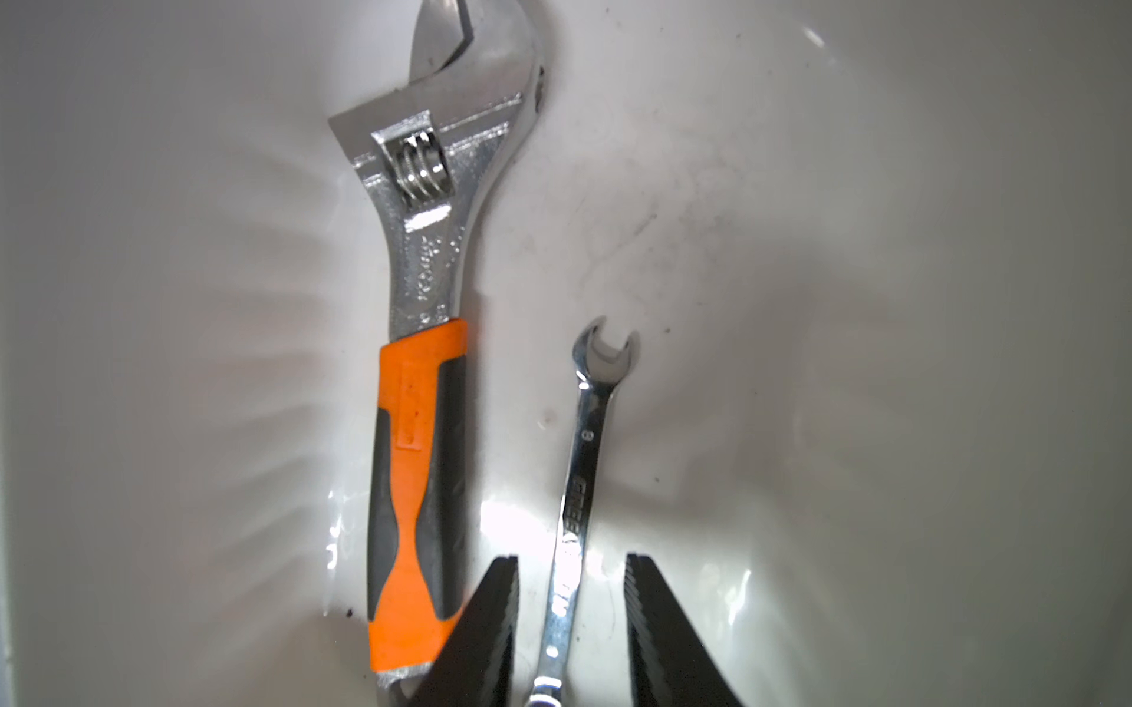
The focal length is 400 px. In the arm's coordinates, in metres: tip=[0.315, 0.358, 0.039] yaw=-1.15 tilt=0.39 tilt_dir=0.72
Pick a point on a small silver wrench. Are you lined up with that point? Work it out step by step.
Small silver wrench: pixel (583, 465)
Going straight down, the gripper lands at: (577, 527)
Gap right in the image: about 0.001 m
Gap up in the image: about 0.018 m
Image right, in the arm's axes = (cos(yaw), sin(yaw)) = (cos(-1.15), sin(-1.15)) = (0.408, -0.913)
Image up, in the arm's axes = (-sin(yaw), cos(yaw)) = (0.913, 0.408)
Move = gap right * image right + gap up * image up = 0.001 * (0.408, -0.913) + 0.018 * (0.913, 0.408) = (0.017, 0.006) m
Target = tip + move = (0.315, 0.358) + (0.017, 0.006) = (0.332, 0.364) m
Length of the move = sqrt(0.017^2 + 0.006^2) = 0.018 m
Lined up (within 0.02 m)? 0.018 < 0.02, so yes
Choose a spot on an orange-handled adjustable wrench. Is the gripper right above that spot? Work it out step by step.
Orange-handled adjustable wrench: pixel (423, 294)
Going straight down, the gripper lands at: (577, 527)
Gap right in the image: about -0.042 m
Gap up in the image: about 0.064 m
Image right, in the arm's axes = (cos(yaw), sin(yaw)) = (cos(-1.15), sin(-1.15)) = (0.408, -0.913)
Image up, in the arm's axes = (-sin(yaw), cos(yaw)) = (0.913, 0.408)
Move = gap right * image right + gap up * image up = -0.042 * (0.408, -0.913) + 0.064 * (0.913, 0.408) = (0.041, 0.064) m
Target = tip + move = (0.315, 0.358) + (0.041, 0.064) = (0.356, 0.422) m
Length of the move = sqrt(0.041^2 + 0.064^2) = 0.076 m
Lined up (within 0.02 m)? 0.076 >= 0.02, so no
